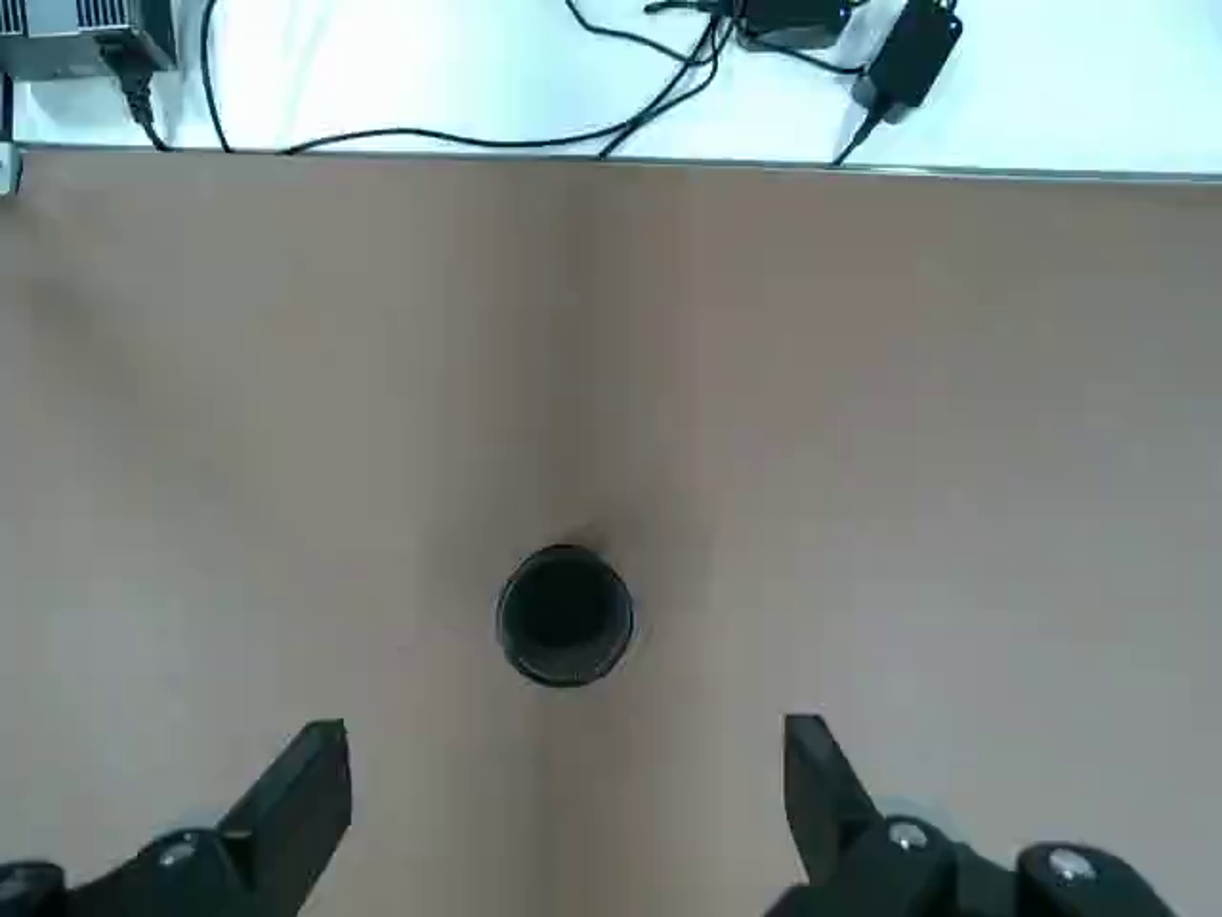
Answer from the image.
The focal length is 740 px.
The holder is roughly 10 cm across.
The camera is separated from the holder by 56 cm.
